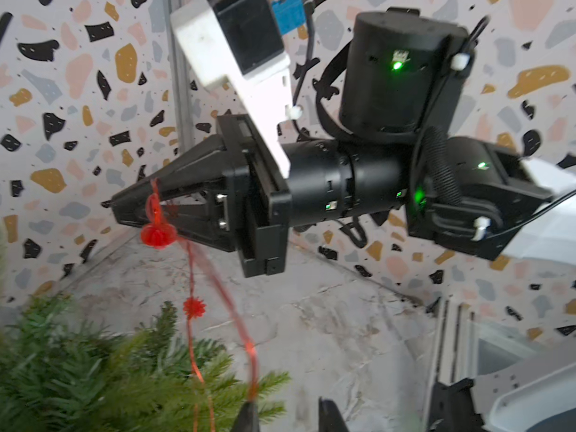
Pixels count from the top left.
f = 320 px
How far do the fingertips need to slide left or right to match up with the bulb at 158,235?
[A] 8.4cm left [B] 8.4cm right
[A] 8.4cm left
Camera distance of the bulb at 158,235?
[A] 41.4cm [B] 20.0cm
[B] 20.0cm
